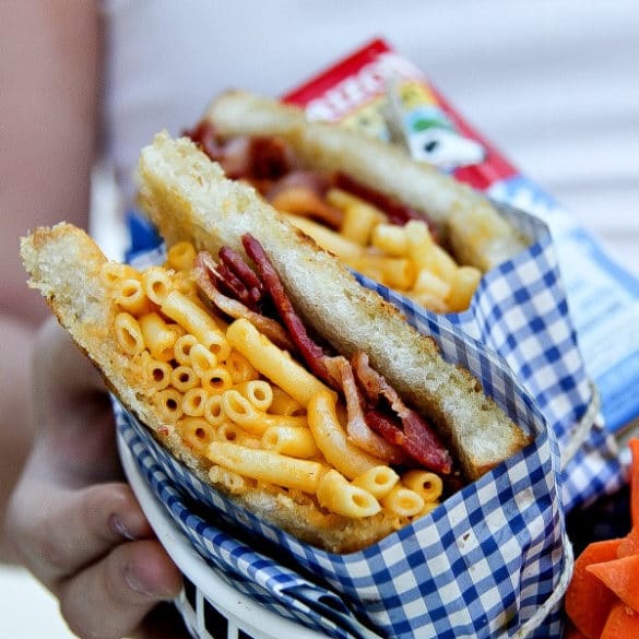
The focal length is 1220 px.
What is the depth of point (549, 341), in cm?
31.7
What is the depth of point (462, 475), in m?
0.269
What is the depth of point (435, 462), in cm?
26.2
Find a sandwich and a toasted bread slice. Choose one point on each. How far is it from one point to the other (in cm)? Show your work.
Sandwich: pixel (270, 361), depth ≈ 26.6 cm
Toasted bread slice: pixel (96, 338), depth ≈ 27.3 cm
Offset across the image ≈ 4.0 cm
Depth offset = 27.3 − 26.6 = 0.7 cm
Straight-line distance = √(offset across the image² + depth offset²) = √(4.0² + 0.7²) = 4.1 cm
